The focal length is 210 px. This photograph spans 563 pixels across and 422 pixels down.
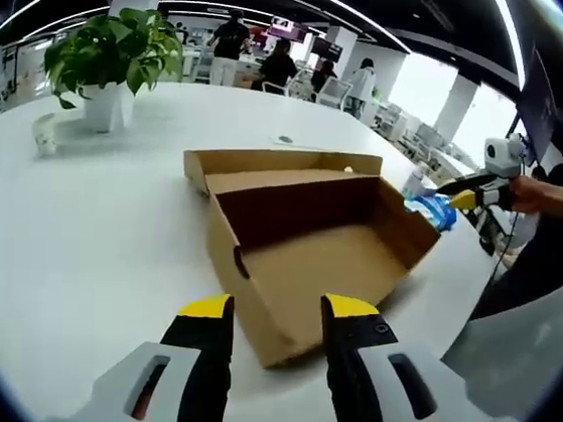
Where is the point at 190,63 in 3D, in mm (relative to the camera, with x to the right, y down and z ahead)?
(-1300, -2092, 2304)

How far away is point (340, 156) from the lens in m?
0.417

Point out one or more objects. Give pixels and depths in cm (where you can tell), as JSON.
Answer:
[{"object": "blue pack", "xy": [433, 208], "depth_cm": 44.8}, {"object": "small white cup", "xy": [45, 133]}, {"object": "potted plant", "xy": [111, 54]}, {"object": "open brown cardboard shoe box", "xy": [312, 256], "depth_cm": 28.2}, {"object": "white table", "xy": [81, 225]}]

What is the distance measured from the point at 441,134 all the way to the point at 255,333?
5341 mm

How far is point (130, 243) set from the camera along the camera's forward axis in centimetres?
20.9

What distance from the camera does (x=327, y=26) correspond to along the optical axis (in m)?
4.788

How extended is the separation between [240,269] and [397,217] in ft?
0.928

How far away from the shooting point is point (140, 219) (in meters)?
0.239

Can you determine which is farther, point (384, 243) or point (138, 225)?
point (384, 243)

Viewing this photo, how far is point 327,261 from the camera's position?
11.11 inches

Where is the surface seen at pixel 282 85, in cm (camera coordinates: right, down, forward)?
(1.6, -165.1, 245.1)

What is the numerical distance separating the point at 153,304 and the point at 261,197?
0.537 ft

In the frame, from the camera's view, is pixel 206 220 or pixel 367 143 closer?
pixel 206 220

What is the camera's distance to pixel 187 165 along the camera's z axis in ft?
0.953

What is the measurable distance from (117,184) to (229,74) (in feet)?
8.920

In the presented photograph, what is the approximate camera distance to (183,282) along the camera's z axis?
0.666 ft

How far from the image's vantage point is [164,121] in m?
0.456
